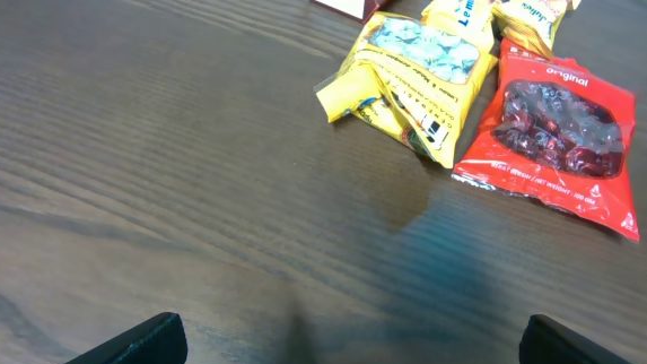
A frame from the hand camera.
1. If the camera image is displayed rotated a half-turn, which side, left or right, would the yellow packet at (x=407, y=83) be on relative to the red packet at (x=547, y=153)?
Right
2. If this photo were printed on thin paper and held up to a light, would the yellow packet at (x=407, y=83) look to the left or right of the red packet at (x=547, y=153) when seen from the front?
Left
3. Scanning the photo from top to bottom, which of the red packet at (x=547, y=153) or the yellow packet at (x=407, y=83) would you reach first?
The yellow packet
